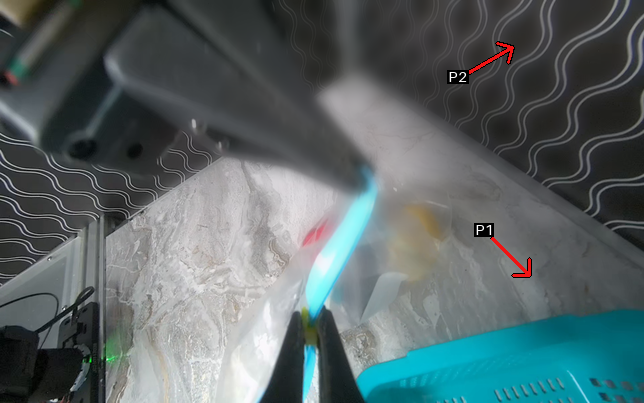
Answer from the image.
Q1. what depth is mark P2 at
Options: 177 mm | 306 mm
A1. 306 mm

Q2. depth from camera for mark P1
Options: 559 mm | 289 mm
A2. 289 mm

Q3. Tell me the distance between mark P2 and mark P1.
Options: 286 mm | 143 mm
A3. 286 mm

